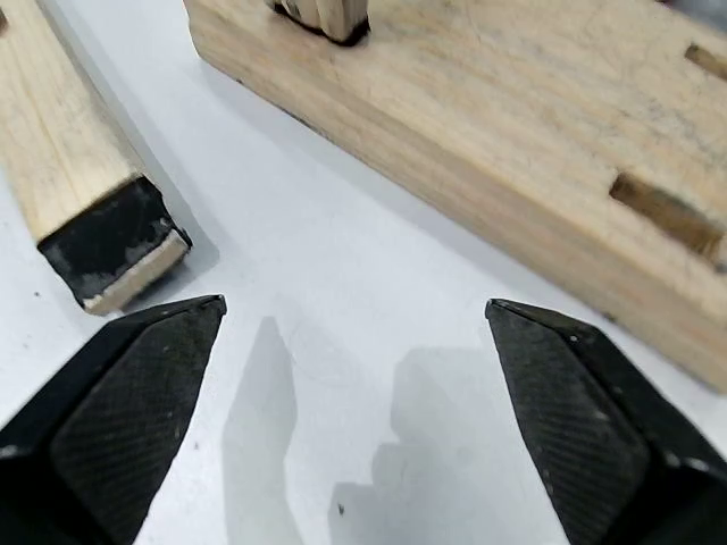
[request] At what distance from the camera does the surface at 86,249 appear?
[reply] 10.0cm
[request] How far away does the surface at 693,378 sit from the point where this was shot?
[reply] 12.2cm
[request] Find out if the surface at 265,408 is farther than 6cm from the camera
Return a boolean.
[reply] true
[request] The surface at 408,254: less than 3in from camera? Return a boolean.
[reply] false
